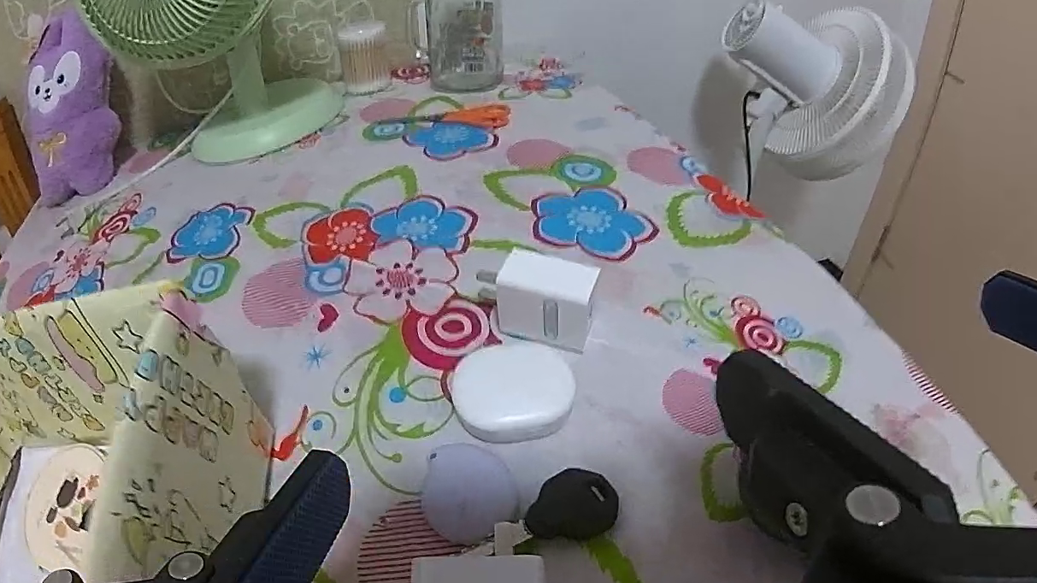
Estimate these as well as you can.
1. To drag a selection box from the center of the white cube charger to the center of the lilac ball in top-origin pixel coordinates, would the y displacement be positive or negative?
Positive.
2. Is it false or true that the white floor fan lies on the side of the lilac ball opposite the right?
False.
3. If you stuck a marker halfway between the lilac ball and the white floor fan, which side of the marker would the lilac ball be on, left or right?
Left.
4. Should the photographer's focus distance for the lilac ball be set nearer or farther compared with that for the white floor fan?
Nearer.
